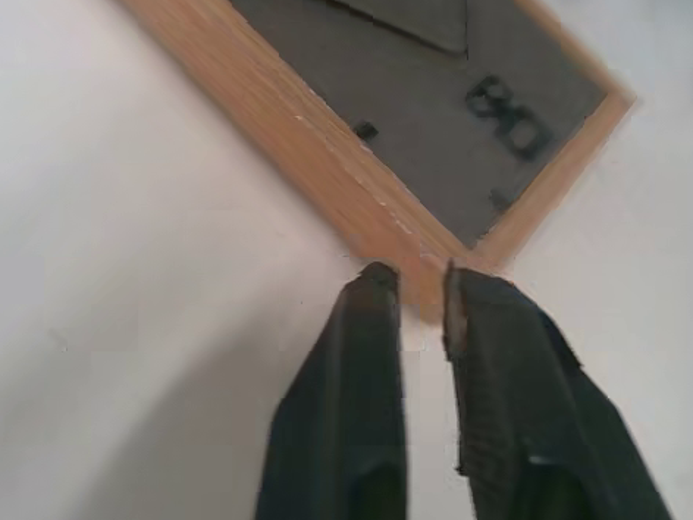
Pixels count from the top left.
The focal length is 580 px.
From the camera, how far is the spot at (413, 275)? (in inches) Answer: 5.8
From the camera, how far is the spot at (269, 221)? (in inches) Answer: 6.4
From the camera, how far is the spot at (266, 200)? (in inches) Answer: 6.5
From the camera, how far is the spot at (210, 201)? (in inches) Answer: 6.3
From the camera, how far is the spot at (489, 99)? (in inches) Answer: 6.7
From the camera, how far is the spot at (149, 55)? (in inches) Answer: 6.6
